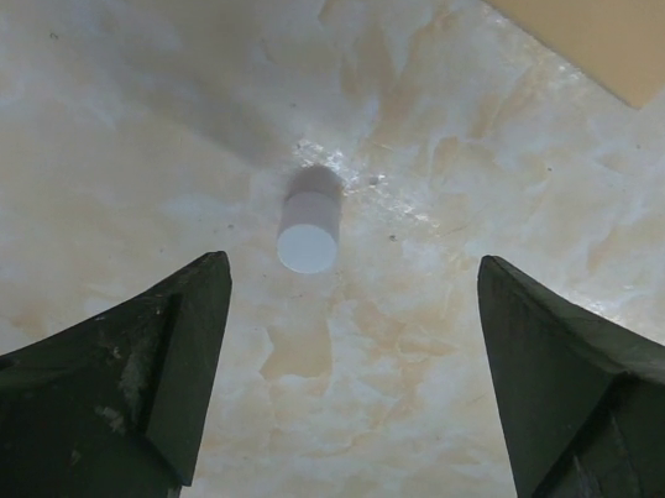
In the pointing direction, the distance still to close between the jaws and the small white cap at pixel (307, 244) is 0.016 m.
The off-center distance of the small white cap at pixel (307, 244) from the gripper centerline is 0.013 m left.
